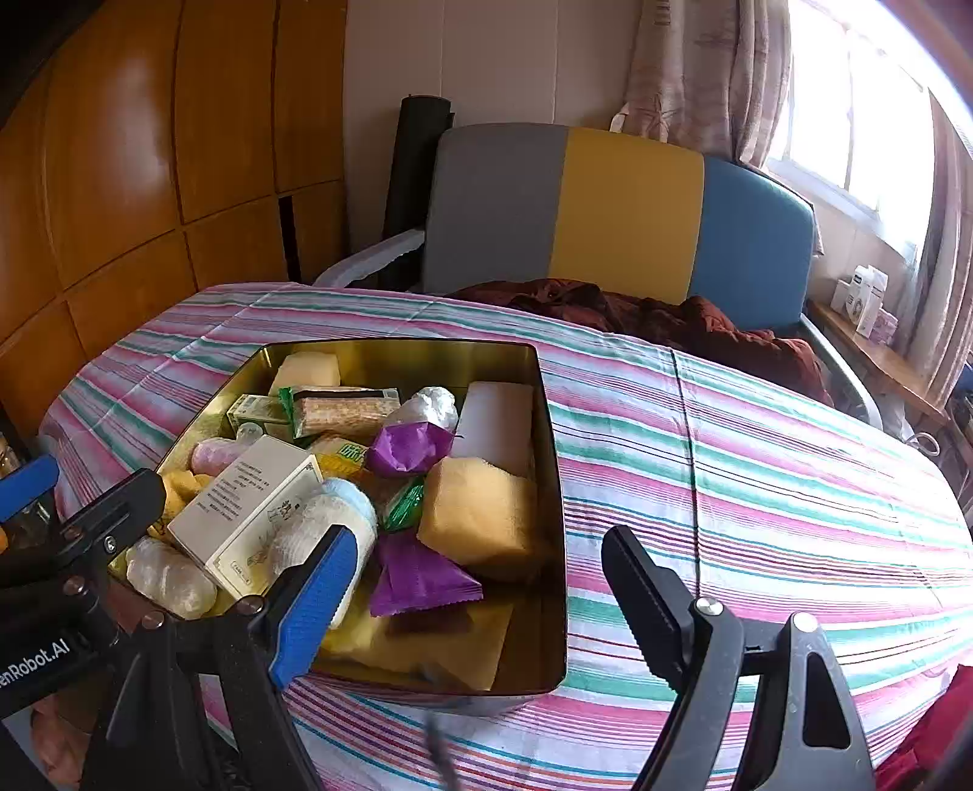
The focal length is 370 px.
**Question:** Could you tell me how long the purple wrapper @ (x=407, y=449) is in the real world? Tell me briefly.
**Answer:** Best guess, 51 mm.

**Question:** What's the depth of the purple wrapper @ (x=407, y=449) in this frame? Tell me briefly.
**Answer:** Close to 219 mm.

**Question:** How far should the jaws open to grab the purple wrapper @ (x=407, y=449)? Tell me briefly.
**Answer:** I'd estimate 32 mm.

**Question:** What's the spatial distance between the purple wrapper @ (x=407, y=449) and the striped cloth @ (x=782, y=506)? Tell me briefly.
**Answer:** About 334 mm.

